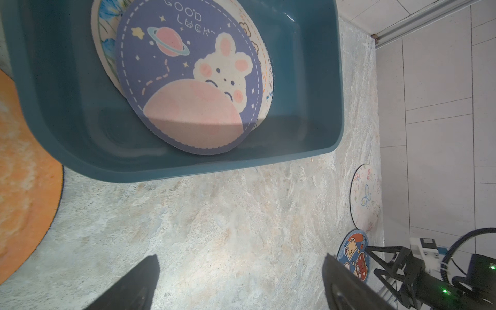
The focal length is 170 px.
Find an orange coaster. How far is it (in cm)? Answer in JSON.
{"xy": [42, 192], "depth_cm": 14.4}
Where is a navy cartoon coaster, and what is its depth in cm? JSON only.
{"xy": [190, 72], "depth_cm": 20.1}
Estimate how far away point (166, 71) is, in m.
0.188
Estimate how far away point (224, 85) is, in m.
0.223
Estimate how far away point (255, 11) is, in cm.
26.7
